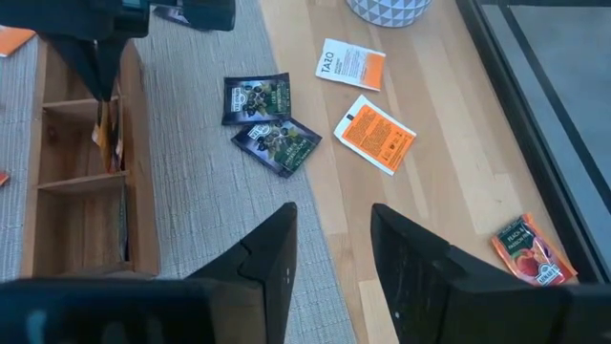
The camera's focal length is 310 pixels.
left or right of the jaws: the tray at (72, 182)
Left.
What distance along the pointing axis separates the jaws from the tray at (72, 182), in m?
About 0.132 meters.
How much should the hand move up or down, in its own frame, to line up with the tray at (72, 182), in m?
Down by 0.038 meters.
